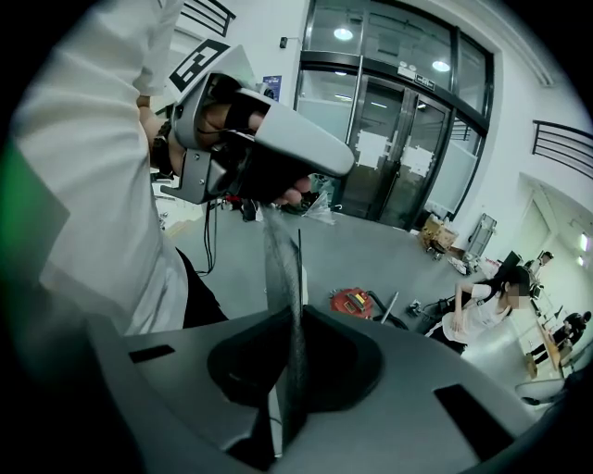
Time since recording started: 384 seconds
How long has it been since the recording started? 384 seconds
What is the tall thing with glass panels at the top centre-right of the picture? It is a dark-framed glass double door.
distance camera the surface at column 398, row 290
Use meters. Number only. 1.32
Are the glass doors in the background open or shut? The glass doors are shut.
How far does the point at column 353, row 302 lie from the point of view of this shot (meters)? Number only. 0.71
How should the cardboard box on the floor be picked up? With both hands, from underneath
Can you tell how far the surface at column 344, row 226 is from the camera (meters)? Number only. 2.31
